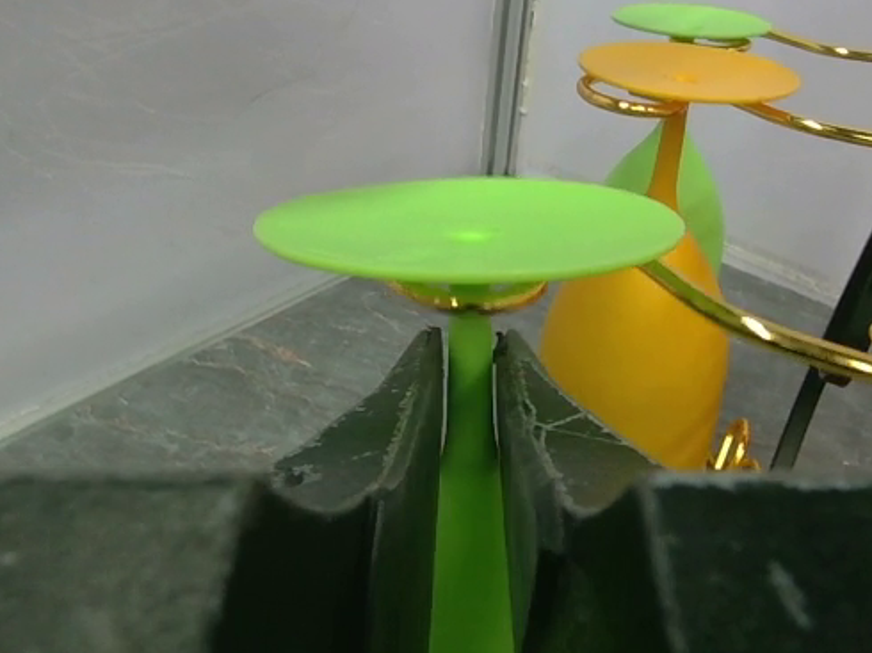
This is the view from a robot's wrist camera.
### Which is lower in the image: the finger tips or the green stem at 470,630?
The green stem at 470,630.

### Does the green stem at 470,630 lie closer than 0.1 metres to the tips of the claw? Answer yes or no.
Yes.

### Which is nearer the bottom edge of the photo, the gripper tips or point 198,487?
Point 198,487.

